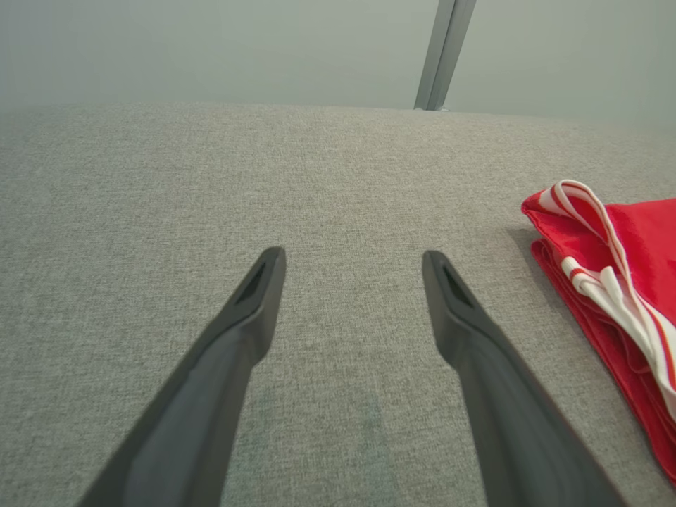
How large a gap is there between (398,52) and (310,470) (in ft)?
2.101

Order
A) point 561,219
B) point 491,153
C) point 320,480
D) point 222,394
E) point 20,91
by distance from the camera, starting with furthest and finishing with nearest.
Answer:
point 20,91, point 491,153, point 561,219, point 320,480, point 222,394

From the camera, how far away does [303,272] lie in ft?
0.627

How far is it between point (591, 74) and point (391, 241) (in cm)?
76.9

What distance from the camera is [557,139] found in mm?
339

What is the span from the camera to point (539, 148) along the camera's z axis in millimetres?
321

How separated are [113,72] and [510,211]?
545 mm

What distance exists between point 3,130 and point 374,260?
30.9 centimetres

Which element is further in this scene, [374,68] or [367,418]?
[374,68]

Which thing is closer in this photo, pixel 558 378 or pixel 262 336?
pixel 262 336

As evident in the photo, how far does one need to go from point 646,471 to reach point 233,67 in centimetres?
62.2

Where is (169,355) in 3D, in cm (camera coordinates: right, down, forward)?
(-7.3, 4.5, 15.3)

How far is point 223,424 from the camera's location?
0.070 m

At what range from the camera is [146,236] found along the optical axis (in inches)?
7.81

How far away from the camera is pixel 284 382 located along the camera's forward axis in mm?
151

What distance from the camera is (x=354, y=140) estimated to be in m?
0.297

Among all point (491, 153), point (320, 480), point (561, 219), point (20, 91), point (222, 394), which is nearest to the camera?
point (222, 394)

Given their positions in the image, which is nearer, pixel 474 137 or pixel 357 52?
pixel 474 137

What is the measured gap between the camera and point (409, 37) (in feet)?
1.907

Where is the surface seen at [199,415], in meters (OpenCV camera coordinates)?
(-0.025, 0.030, 0.065)

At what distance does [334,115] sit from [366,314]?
0.224m

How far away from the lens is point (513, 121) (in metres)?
0.361

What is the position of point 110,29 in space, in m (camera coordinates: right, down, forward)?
(-0.300, -0.295, 0.446)
